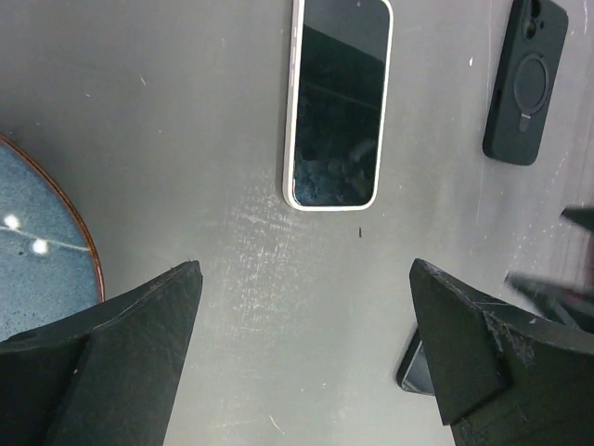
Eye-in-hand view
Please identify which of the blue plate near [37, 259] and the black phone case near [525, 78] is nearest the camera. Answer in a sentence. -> The blue plate is closest.
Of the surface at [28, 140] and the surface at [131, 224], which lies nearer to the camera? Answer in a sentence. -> It's the surface at [28, 140].
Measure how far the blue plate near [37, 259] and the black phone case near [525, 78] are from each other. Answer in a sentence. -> It comes to 410 mm.
